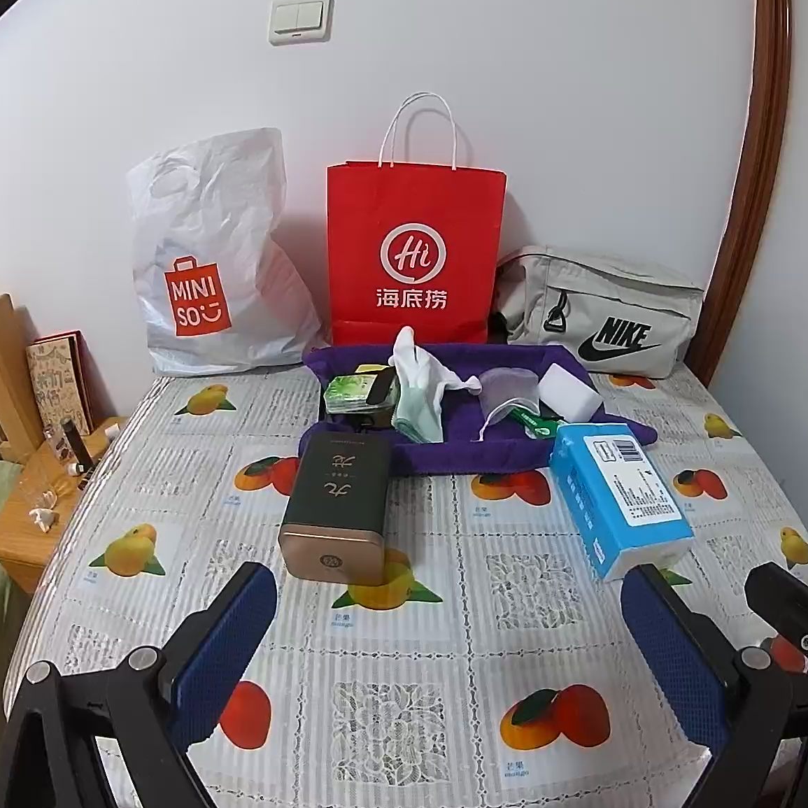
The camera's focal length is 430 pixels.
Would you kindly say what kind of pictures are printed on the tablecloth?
fruit
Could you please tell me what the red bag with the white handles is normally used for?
carrying items
Ranking the dark tin located at (336, 512) and the pale green cloth located at (417, 411) by distance from the camera, which comes out farther?
The pale green cloth, it's more distant.
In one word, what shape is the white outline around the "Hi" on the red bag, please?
circle
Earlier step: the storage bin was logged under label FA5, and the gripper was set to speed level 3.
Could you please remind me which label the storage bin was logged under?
FA5
Verify: width of the dark tin located at (336, 512) > 0.19 m? Yes or no?
No.
